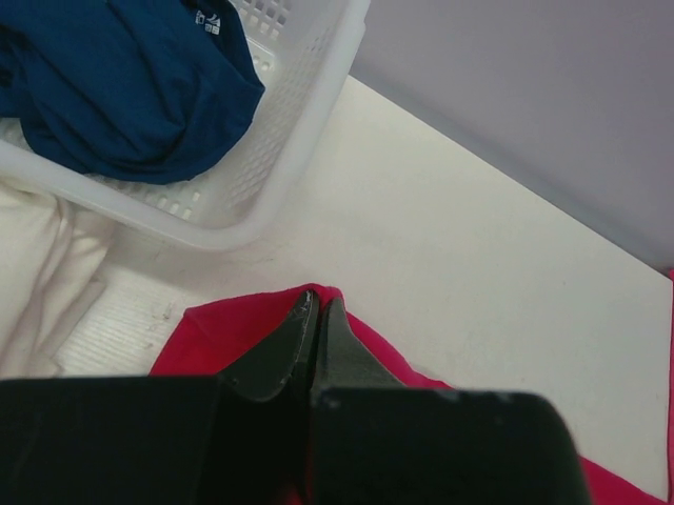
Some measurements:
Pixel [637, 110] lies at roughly 36.9 centimetres from the camera.
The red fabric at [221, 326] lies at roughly 26.7 centimetres from the camera.
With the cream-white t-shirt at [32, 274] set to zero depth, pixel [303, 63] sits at 11.4 centimetres.
